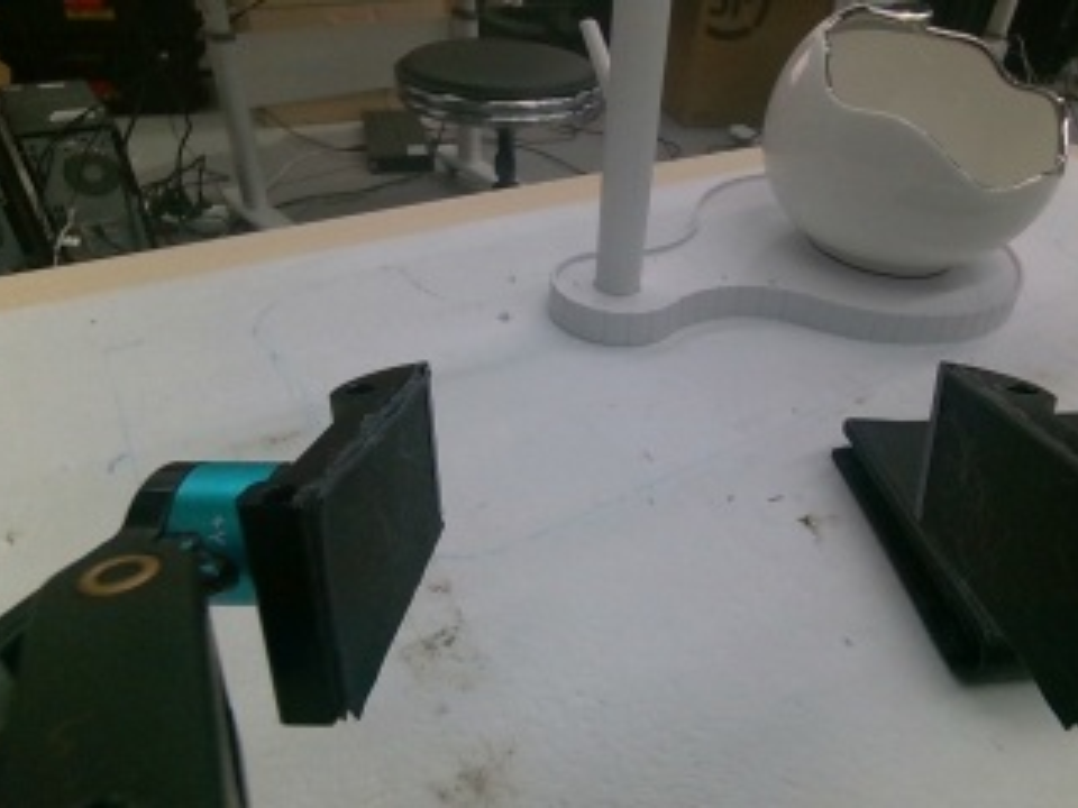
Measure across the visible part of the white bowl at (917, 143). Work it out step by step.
Real size ≈ 12.2 cm
Edges: (780, 86), (1036, 213)
Apparent size = √((1036 − 780)² + (213 − 86)²) = 286 px
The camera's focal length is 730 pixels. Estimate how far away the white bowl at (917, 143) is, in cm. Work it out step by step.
Distance from the camera = focal length × real size / apparent size = 730 × 12.2 / 286 = 31.1 cm
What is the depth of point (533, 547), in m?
0.218
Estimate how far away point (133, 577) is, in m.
0.062
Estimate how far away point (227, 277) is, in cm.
32.3
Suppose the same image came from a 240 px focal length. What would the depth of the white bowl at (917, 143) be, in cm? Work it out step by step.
Distance from the camera = focal length × real size / apparent size = 240 × 12.2 / 286 = 10.2 cm
